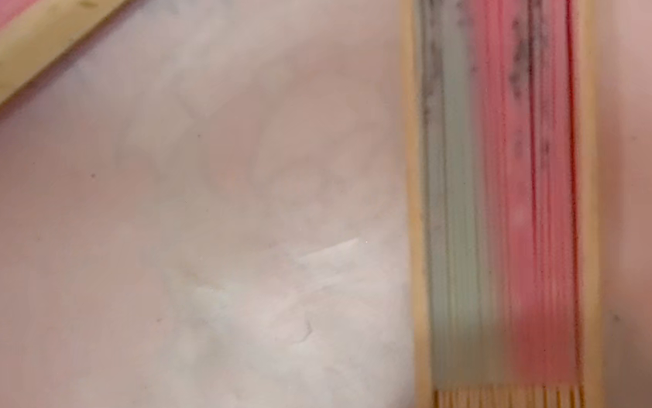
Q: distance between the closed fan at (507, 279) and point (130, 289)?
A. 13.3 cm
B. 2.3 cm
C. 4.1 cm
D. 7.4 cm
D.
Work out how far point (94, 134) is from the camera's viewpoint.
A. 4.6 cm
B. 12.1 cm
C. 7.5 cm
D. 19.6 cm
B.
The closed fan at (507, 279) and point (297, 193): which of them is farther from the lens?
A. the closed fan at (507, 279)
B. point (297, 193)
B.
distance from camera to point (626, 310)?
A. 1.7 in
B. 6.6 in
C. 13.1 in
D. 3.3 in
D.
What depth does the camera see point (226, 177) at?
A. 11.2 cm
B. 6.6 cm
A.
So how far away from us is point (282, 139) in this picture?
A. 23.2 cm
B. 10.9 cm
B.
